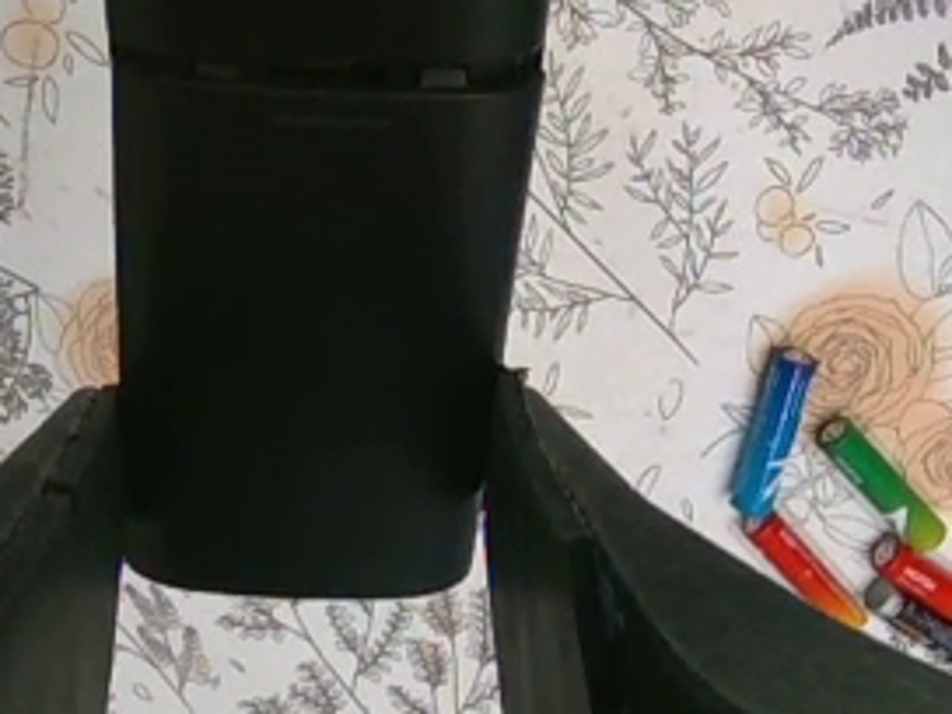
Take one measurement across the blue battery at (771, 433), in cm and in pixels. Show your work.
Actual size ≈ 4.5 cm
Opposite edges: (745, 519), (797, 351)
Size in the image = √((797 − 745)² + (519 − 351)²) = 176 px
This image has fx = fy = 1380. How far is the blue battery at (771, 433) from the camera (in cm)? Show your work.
Distance = focal length × actual size / size in the image = 1380 × 4.5 / 176 = 35.3 cm
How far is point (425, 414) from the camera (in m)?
0.141
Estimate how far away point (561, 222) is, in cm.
32.3
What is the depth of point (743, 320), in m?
0.332
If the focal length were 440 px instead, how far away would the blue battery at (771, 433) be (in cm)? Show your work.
Distance = focal length × actual size / size in the image = 440 × 4.5 / 176 = 11.2 cm
